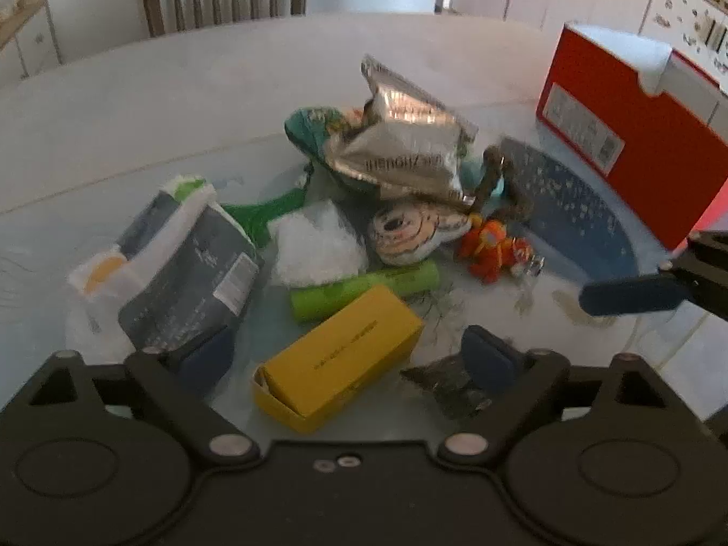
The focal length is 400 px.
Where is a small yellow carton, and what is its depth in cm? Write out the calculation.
Pixel: (312, 377)
Endpoints: (313, 329), (359, 388)
Size in the image = √((359 - 313)² + (388 - 329)²) = 75 px
Real size ≈ 3.2 cm
Distance from the camera = focal length · real size / size in the image = 400 · 3.2 / 75 = 17.1 cm
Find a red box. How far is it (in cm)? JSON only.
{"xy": [679, 149], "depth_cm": 23.3}
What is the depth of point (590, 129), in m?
0.318
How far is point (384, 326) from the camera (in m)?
0.175
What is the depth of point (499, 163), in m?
0.263
